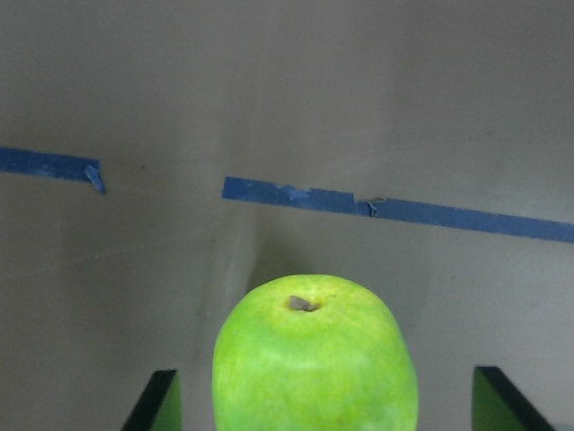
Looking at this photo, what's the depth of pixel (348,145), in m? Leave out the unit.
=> 0.216
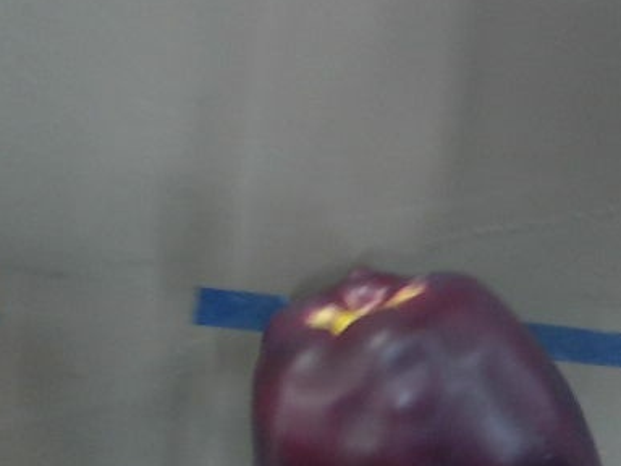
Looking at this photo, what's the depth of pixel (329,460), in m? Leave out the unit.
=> 0.168
